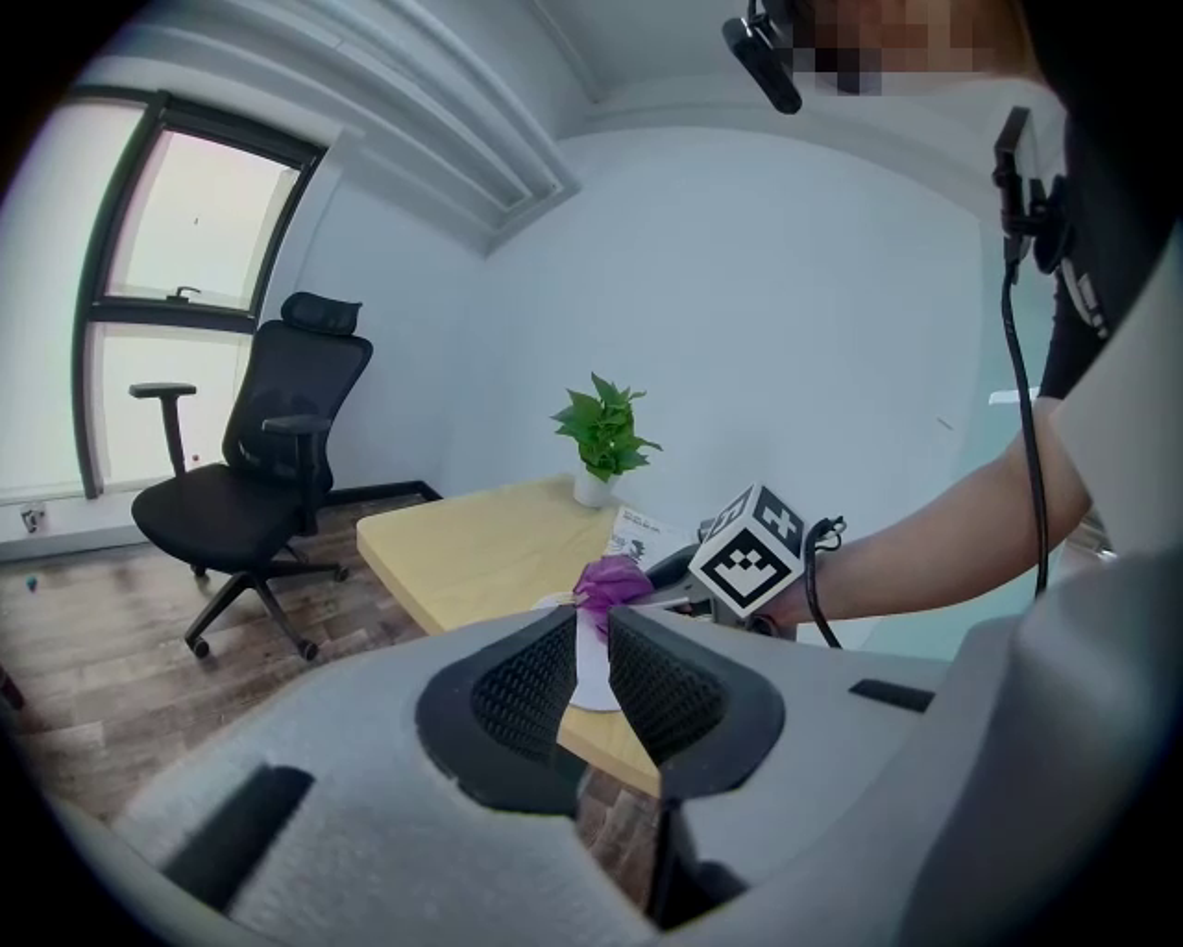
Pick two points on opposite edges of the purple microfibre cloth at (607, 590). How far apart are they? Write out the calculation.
Real size ≈ 7.5 cm
Opposite edges: (588, 611), (635, 563)
Size in pixels = sqrt((635 - 588)^2 + (611 - 563)^2) = 67 px
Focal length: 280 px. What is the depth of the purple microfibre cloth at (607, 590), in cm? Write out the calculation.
Depth = focal length * real size / size in pixels = 280 * 7.5 / 67 = 31.3 cm
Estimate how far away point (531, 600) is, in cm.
31.9
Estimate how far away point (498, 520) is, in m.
0.461
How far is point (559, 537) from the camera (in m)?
0.483
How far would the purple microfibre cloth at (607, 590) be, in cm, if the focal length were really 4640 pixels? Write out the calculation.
Depth = focal length * real size / size in pixels = 4640 * 7.5 / 67 = 519.4 cm
